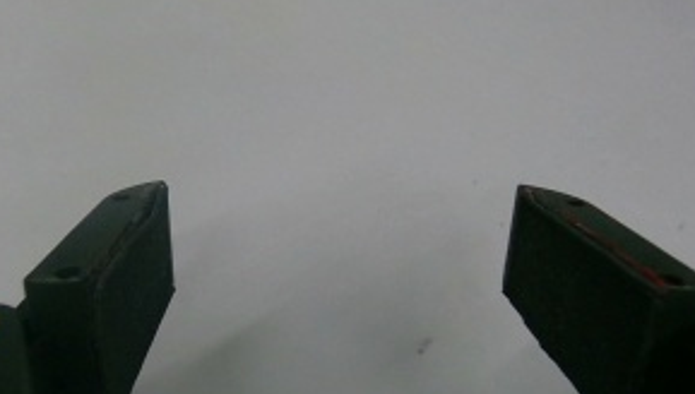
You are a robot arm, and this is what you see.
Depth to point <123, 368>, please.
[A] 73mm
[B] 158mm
[A] 73mm
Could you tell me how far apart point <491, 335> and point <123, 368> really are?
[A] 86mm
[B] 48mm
[A] 86mm
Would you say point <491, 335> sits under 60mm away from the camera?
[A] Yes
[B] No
[B] No
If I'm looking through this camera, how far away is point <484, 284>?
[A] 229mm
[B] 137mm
[B] 137mm
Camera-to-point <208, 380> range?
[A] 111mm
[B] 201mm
[A] 111mm
